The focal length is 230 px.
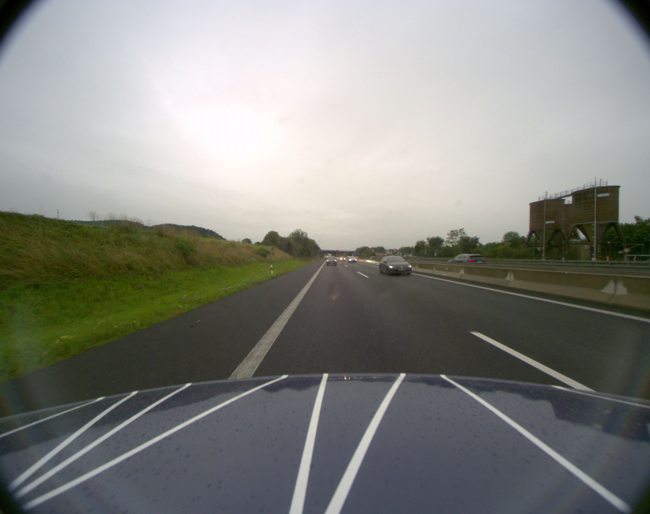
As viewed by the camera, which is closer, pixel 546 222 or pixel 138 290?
pixel 138 290

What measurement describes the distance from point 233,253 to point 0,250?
17042mm

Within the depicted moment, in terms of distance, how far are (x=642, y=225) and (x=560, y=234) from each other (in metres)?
13.0

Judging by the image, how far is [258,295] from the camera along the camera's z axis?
10.4 m

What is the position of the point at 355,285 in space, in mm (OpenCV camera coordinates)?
(1622, 1436, 12471)

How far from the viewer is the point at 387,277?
16.3m

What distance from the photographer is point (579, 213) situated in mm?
47468

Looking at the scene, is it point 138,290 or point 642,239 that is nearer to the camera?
point 138,290

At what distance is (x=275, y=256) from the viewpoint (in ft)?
129

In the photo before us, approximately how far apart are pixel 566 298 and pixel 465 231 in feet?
271

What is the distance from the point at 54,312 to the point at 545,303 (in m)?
14.6

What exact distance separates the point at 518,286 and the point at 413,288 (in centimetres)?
402

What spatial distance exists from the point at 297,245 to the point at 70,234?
57530 millimetres

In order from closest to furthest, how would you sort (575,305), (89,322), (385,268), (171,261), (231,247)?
(89,322) < (575,305) < (171,261) < (385,268) < (231,247)

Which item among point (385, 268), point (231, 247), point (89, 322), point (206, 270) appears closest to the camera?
point (89, 322)

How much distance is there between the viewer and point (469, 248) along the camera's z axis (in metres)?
70.7

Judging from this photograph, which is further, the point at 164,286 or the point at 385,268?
the point at 385,268

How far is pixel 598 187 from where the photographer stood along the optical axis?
45.0m

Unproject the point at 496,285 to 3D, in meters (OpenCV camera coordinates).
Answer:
(7.71, 1.16, 10.35)

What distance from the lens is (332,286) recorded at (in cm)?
1255

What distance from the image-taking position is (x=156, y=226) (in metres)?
16.2

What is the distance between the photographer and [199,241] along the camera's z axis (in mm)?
20353

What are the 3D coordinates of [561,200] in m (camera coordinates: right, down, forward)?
(56.33, -14.20, 54.74)
